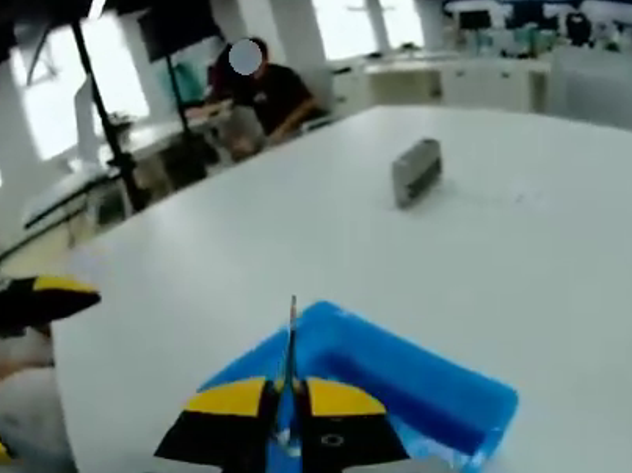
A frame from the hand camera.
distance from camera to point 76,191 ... 632 mm
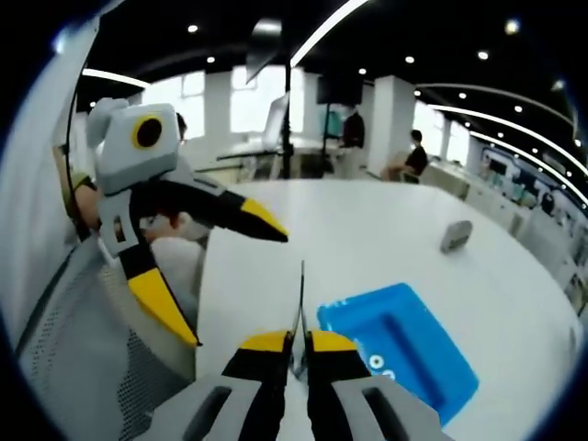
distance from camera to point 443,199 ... 736 mm
